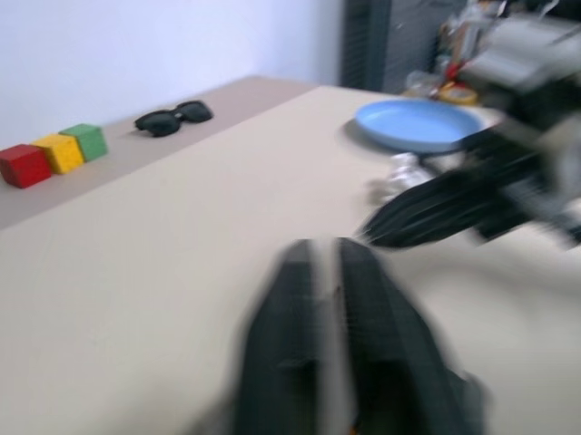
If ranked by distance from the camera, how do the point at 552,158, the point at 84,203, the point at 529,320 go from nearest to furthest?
the point at 552,158 → the point at 529,320 → the point at 84,203

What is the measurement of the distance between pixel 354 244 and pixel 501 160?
147 millimetres

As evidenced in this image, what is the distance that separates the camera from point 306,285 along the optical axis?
7.4 cm

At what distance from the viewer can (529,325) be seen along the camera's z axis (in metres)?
0.257

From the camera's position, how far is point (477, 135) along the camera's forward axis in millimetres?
206

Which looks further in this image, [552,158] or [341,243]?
[552,158]

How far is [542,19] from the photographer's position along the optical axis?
0.168 m

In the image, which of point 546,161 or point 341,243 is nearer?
point 341,243

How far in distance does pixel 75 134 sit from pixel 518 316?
1.784 ft

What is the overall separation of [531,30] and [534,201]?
0.088 metres

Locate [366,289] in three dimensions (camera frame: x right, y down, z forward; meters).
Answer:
(0.015, 0.014, 0.072)

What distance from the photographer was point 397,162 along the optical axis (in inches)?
15.85

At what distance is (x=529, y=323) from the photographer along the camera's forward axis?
0.258m

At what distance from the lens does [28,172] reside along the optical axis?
439 mm

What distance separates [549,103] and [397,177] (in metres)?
0.215

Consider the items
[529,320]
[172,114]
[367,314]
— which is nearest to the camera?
[367,314]

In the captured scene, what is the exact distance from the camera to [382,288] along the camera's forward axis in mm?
73

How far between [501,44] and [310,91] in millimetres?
641

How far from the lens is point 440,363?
2.41 inches

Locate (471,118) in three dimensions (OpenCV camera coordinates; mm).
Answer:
(288, -162, 566)

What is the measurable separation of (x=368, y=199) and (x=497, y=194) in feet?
0.675

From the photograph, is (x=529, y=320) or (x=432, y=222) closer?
(x=432, y=222)

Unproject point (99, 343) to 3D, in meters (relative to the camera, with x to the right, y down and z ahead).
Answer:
(-0.129, 0.083, 0.241)
